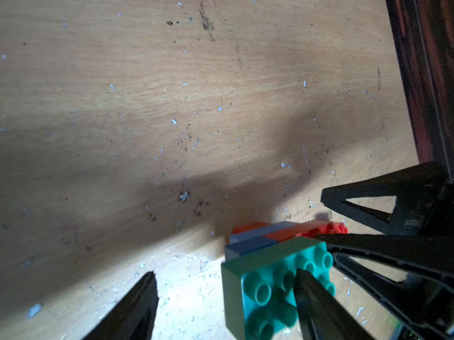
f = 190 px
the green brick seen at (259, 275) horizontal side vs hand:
Right.
